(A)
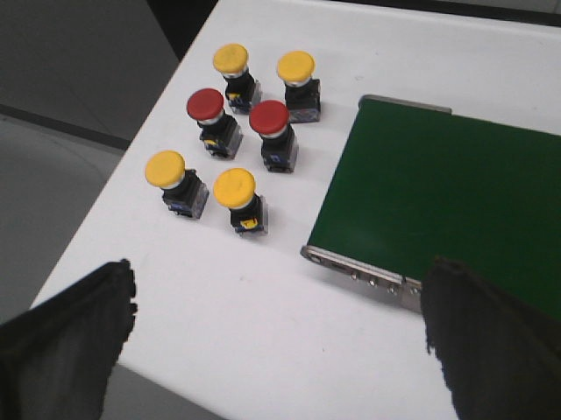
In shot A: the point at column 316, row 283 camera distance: 39.5 cm.
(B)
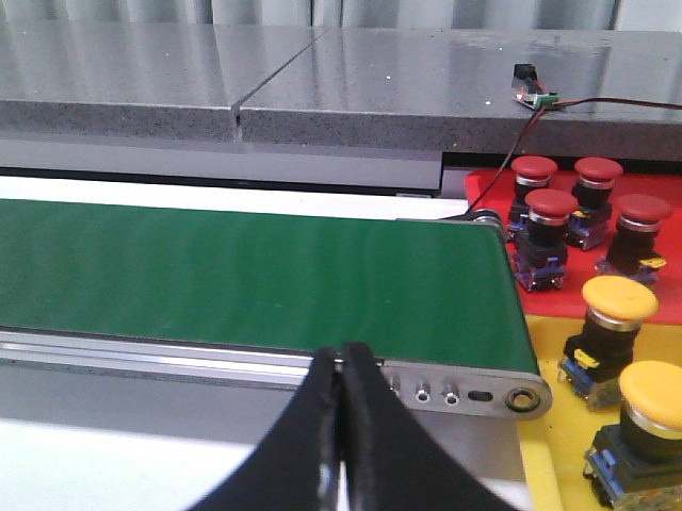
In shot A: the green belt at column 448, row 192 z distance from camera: 33.8 cm.
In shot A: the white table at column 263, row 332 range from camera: 38.4 cm.
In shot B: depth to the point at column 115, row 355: 28.3 cm.
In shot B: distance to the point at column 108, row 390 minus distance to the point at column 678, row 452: 10.6 cm.
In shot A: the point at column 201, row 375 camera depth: 37.7 cm.
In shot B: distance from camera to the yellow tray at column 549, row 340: 35.2 cm.
